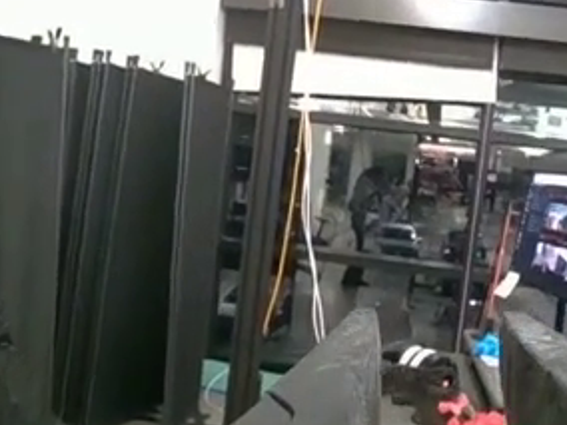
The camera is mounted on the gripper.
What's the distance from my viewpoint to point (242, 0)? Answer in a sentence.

The camera sees point (242, 0) at a depth of 3.56 m.

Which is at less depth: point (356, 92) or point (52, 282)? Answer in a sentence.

In the depth comparison of point (356, 92) and point (52, 282), the closer one is point (52, 282).

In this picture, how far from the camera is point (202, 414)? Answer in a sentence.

In camera coordinates, point (202, 414) has a depth of 3.18 m.

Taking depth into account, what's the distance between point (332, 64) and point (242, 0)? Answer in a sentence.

The real-world distance between point (332, 64) and point (242, 0) is approximately 0.58 m.

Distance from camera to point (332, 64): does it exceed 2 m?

Yes

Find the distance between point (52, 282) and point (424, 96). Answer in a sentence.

The distance separating point (52, 282) and point (424, 96) is roughly 2.10 m.

